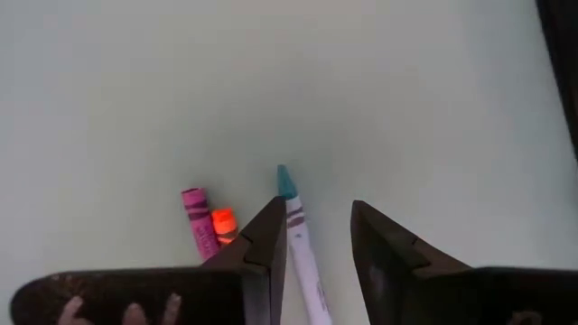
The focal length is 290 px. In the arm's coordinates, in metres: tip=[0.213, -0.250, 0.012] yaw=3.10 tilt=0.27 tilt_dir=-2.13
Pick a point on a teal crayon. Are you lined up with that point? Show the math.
Teal crayon: at (298, 231)
Spot straight below the gripper: (320, 212)
Error right in the picture ≈ -0.010 m
Error up in the picture ≈ -0.003 m
Picture right, in the arm's axes = (cos(yaw), sin(yaw)) = (cos(3.10), sin(3.10)) = (-0.999, 0.042)
Picture up, in the arm's axes = (-sin(yaw), cos(yaw)) = (-0.042, -0.999)
Move = error right × picture right + error up × picture up = -0.010 × (-0.999, 0.042) + (-0.003) × (-0.042, -0.999) = (0.010, 0.003) m
Goal = tip + move = (0.213, -0.250) + (0.010, 0.003) = (0.223, -0.247) m
Length of the move = √(0.010² + 0.003²) = 0.010 m
Lined up (within 0.02 m)? 0.010 < 0.02, so yes
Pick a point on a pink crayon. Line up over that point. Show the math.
Pink crayon: at (197, 219)
Spot straight below the gripper: (320, 212)
Error right in the picture ≈ -0.043 m
Error up in the picture ≈ 0.001 m
Picture right, in the arm's axes = (cos(yaw), sin(yaw)) = (cos(3.10), sin(3.10)) = (-0.999, 0.042)
Picture up, in the arm's axes = (-sin(yaw), cos(yaw)) = (-0.042, -0.999)
Move = error right × picture right + error up × picture up = -0.043 × (-0.999, 0.042) + 0.001 × (-0.042, -0.999) = (0.043, -0.003) m
Goal = tip + move = (0.213, -0.250) + (0.043, -0.003) = (0.256, -0.253) m
Length of the move = √(0.043² + (-0.003)²) = 0.043 m
Lined up before the move (within 0.02 m)? 0.043 ≥ 0.02, so no
